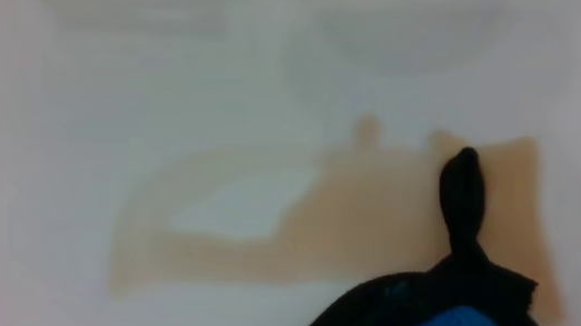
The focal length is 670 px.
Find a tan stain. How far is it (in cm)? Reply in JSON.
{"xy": [367, 220], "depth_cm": 20.1}
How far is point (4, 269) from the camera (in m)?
0.197
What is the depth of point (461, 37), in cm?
22.8
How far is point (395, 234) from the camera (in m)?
0.199
